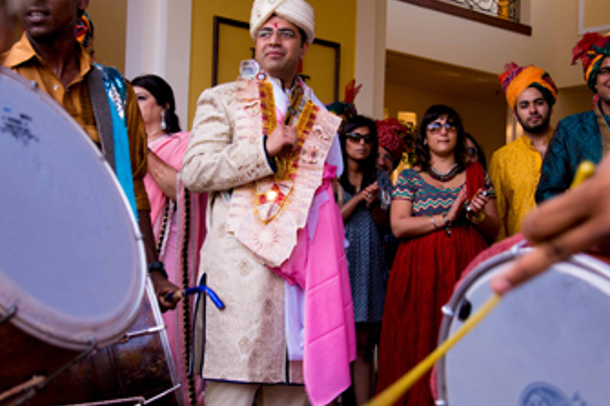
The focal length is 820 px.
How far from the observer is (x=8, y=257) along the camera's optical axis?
1125 mm

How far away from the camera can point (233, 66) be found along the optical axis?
5254 mm

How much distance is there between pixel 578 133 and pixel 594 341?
2544 mm

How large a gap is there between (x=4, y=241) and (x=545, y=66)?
13204 mm

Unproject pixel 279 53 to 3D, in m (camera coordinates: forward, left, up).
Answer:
(3.26, 0.10, 0.59)

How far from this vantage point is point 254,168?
2.98m

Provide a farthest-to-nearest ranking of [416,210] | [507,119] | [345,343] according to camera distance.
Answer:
[507,119] → [416,210] → [345,343]

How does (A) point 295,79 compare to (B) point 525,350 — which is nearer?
(B) point 525,350

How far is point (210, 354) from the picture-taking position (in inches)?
116

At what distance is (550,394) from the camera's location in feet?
3.92

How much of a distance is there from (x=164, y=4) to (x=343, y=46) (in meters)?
1.47

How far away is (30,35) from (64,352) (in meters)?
1.39

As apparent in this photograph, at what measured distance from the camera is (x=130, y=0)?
16.5 feet

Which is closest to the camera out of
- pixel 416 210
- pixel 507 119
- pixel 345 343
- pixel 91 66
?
pixel 91 66

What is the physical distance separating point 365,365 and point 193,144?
2009 millimetres

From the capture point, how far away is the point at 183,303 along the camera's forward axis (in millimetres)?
3425

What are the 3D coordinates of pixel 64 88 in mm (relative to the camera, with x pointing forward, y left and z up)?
(2324, 686, 328)

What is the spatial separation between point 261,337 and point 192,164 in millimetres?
696

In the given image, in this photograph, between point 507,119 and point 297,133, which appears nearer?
point 297,133

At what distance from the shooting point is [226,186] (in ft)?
9.99

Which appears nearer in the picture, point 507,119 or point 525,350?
point 525,350

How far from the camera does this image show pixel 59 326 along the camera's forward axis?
3.71 ft

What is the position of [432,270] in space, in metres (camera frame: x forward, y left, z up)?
(4.19, -0.64, -0.34)
